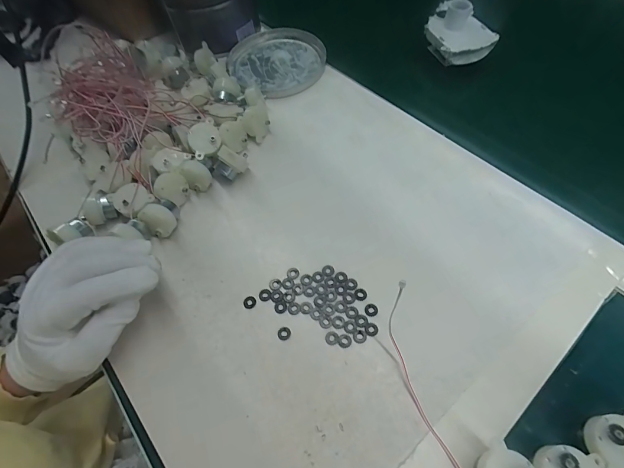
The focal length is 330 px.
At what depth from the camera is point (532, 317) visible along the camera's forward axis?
0.264 metres

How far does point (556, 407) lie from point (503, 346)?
48mm

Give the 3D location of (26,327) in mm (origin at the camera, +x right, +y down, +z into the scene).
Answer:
(-194, 64, 225)

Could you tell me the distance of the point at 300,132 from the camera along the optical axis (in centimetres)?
38.3

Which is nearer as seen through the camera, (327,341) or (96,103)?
(327,341)

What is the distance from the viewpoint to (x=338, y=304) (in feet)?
0.902

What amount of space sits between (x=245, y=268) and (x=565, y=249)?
0.281 m

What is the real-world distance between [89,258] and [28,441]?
124 mm

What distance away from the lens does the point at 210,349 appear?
0.263 m

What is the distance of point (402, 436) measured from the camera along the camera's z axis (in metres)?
0.226

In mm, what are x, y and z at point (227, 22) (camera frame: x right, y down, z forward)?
(-118, -297, 464)

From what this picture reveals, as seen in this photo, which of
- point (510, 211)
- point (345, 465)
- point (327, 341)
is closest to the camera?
point (345, 465)

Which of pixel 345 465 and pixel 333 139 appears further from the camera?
pixel 333 139

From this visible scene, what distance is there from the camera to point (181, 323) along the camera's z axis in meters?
0.274

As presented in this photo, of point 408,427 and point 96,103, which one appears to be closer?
point 408,427

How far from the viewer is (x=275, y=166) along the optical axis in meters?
0.362

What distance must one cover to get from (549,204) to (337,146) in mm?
215

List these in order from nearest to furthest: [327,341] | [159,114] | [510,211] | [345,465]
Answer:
[345,465]
[327,341]
[510,211]
[159,114]

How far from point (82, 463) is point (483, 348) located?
307 mm

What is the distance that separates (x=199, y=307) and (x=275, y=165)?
0.558ft

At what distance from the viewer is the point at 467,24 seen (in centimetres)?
41.5

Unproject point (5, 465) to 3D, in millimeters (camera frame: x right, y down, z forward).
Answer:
(-183, 138, 197)

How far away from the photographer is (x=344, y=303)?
0.902 ft
